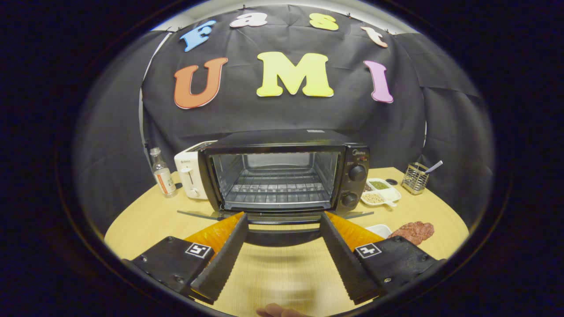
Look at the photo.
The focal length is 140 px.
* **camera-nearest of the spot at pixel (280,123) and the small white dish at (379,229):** The small white dish at (379,229)
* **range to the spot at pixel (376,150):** 0.66 m
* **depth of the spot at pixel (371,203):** 0.32 m
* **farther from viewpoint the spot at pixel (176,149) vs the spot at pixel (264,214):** The spot at pixel (176,149)
